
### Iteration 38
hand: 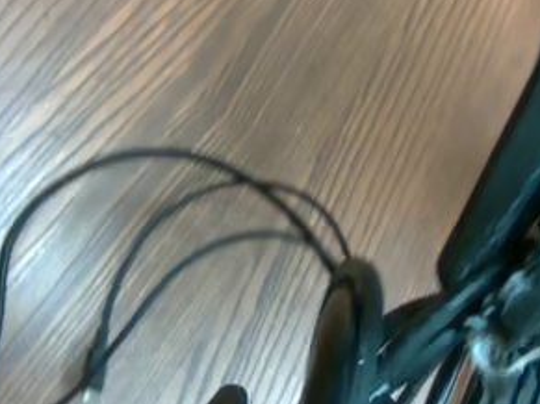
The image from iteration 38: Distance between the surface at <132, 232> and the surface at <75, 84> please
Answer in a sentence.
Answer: The segment joining the surface at <132, 232> and the surface at <75, 84> has a length of 9.6 cm.

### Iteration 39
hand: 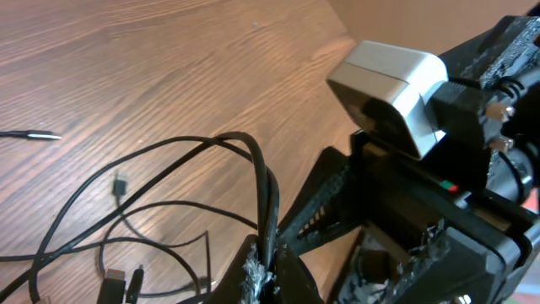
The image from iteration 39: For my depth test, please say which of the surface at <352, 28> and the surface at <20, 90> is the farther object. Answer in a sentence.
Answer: Seen from the camera, of the surface at <352, 28> and the surface at <20, 90> the further one is the surface at <352, 28>.

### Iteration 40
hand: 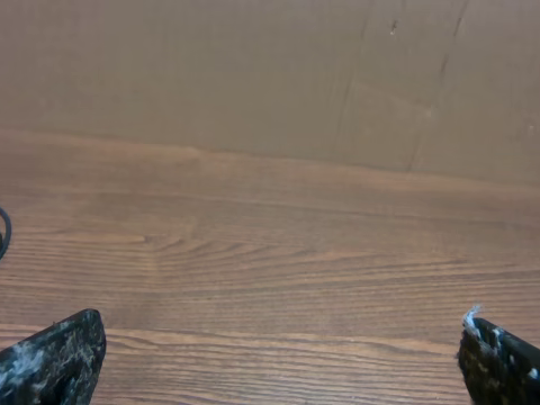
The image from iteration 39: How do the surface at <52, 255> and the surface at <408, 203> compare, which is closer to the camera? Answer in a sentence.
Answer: Of the surface at <52, 255> and the surface at <408, 203>, the one in front from the camera's view is the surface at <408, 203>.
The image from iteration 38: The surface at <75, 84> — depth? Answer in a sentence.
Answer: From the look of it, the surface at <75, 84> is 37.2 cm from the camera.
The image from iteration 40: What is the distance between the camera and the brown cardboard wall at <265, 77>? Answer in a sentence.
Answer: The range from the camera to the brown cardboard wall at <265, 77> is 56.7 cm.
